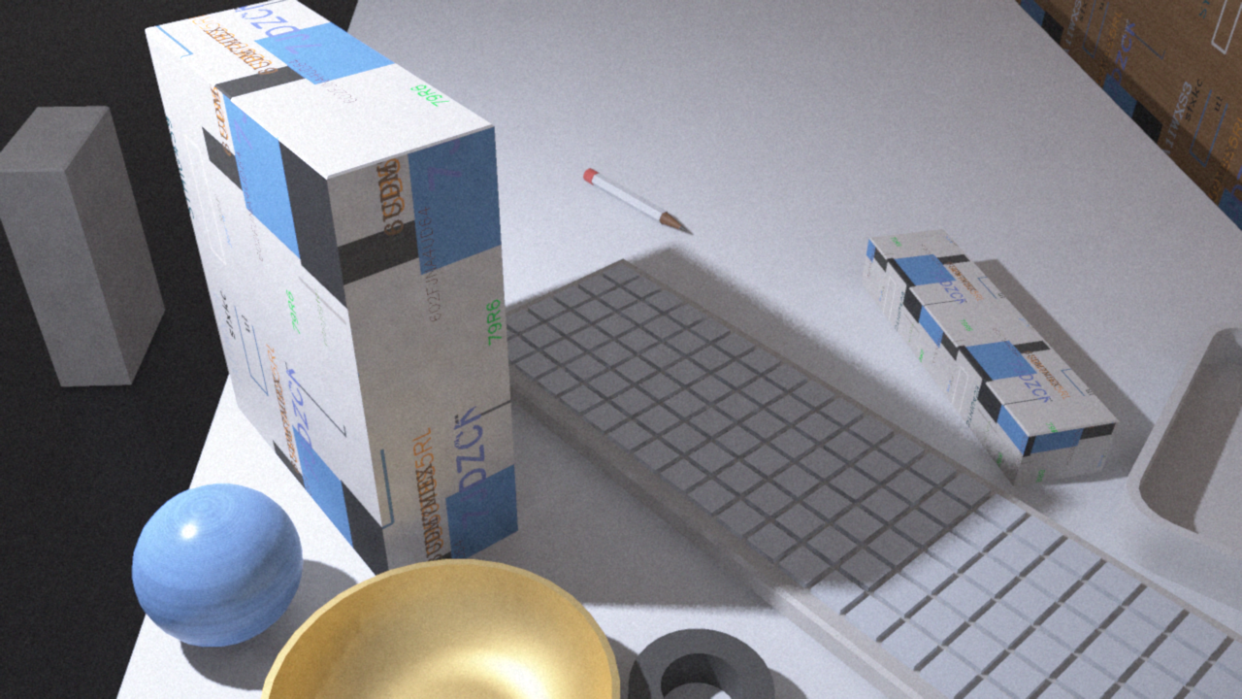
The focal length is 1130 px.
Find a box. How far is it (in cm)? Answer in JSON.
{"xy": [988, 359], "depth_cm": 58.9}
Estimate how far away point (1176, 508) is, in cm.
54.7
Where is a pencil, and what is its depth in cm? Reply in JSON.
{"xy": [631, 199], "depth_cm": 77.5}
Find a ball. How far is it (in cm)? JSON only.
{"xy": [217, 565], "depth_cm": 43.8}
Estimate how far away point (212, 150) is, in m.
0.465
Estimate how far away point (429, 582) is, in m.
0.470
